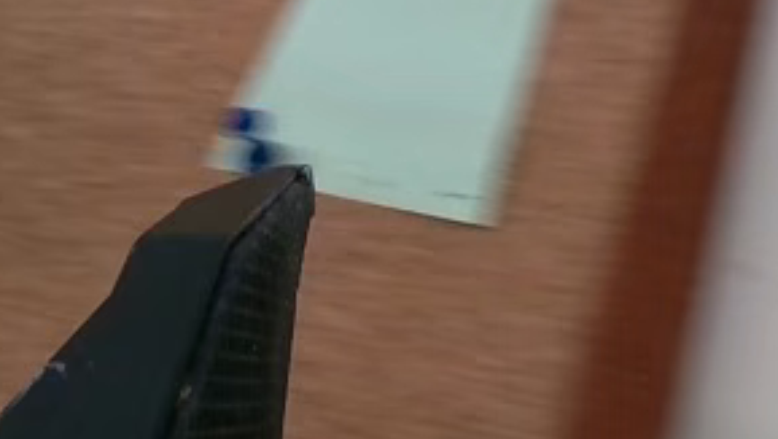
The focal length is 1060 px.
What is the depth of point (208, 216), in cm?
8.3
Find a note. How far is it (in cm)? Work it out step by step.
Location: (407, 65)
Opposite edges: (276, 34), (526, 96)
Size in the image = √((526 - 276)² + (96 - 34)²) = 258 px
Real size ≈ 5.2 cm
Distance = focal length · real size / size in the image = 1060 · 5.2 / 258 = 21.4 cm
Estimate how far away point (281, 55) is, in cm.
21.0
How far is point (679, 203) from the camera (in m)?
0.194
